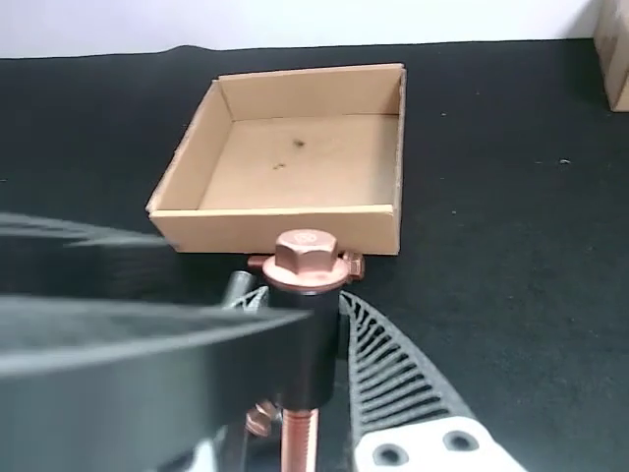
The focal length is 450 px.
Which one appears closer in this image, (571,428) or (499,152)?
(571,428)

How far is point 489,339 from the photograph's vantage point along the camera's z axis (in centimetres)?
24.4

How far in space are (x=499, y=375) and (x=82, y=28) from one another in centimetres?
56.4

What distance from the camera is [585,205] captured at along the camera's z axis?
0.949ft

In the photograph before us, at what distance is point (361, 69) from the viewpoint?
1.145ft

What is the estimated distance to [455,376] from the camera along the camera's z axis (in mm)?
235

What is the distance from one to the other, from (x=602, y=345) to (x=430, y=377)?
0.619 feet

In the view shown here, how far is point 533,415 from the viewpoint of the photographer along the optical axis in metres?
0.22

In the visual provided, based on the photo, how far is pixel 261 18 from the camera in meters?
0.47

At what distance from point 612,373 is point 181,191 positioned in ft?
0.90

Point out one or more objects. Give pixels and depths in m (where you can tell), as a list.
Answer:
- dark sleeve [310,344]: 0.114 m
- copper bolt [306,258]: 0.110 m
- cardboard box [285,227]

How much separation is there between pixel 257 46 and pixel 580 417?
0.44m

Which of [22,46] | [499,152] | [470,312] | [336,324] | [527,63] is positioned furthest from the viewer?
[22,46]

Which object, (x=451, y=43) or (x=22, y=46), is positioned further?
(x=22, y=46)

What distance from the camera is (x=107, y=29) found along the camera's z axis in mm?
521

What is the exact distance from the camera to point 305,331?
0.11 meters

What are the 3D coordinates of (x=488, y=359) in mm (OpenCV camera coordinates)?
(94, 69, 237)

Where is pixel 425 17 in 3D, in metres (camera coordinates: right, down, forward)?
(0.110, -0.202, 0.428)
